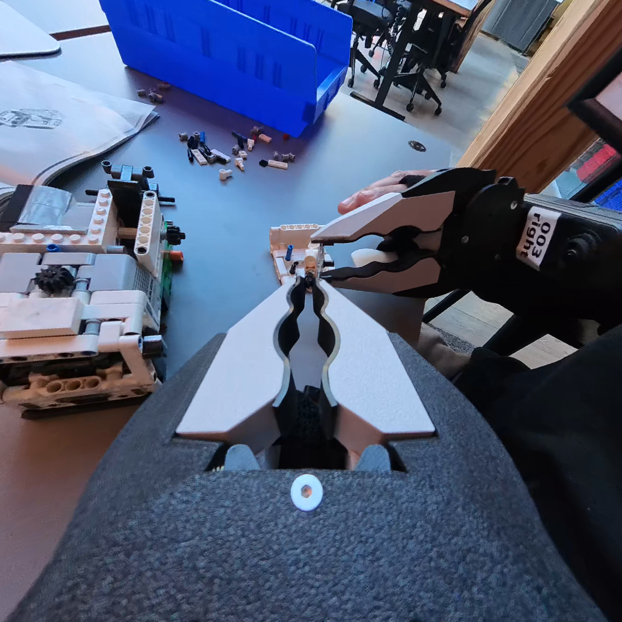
What's the z-distance of the instruction booklet located at x=50, y=124 from the camera (millimetres)? Roughly is fine. Return JSON.
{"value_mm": 263}

Range to the sub-assembly located at x=293, y=235 (millimetres)? Roughly is fine. Return JSON.
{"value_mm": 250}

What's the distance between the instruction booklet located at x=50, y=124 and the spot at pixel x=420, y=277 (millimetres)? Roughly is fine. Return JSON.
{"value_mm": 388}

Estimate depth: the spot at pixel x=122, y=226. Give it in millimetres. Roughly is fine. Return JSON.
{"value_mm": 179}

Nearer to camera: the small tan pin located at x=310, y=264, or the blue bin located at x=235, y=60? Return JSON.
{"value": "small tan pin"}

Estimate the real-world distance between the small tan pin located at x=310, y=264 and the sub-assembly located at x=293, y=235. Give it in millimetres. Roughly is fine. Return JSON.
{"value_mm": 103}

